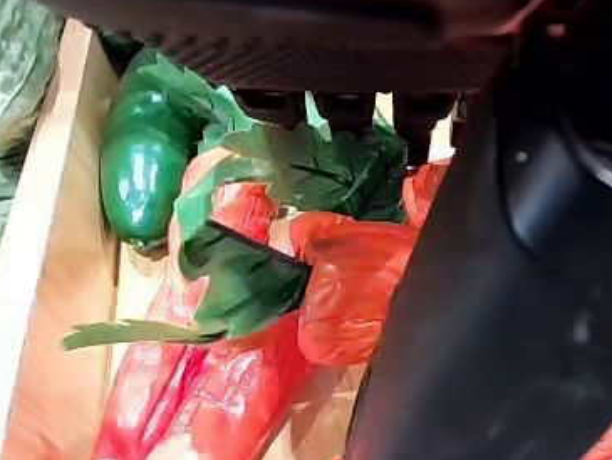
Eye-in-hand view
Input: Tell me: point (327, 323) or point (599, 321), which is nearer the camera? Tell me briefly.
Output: Pretty sure it's point (599, 321).
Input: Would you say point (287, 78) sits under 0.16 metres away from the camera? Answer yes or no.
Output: Yes.
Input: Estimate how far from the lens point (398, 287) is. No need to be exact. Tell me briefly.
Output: Depth: 0.07 metres.
